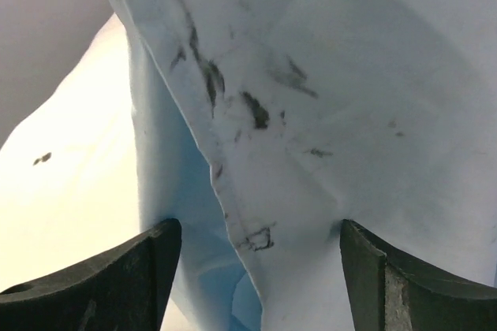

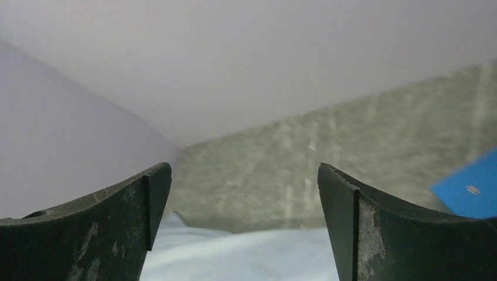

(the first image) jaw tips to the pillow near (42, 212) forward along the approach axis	73 millimetres.
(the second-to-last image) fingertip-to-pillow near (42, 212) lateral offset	174 millimetres to the left.
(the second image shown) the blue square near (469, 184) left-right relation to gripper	Right.
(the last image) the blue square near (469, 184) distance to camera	290 millimetres.
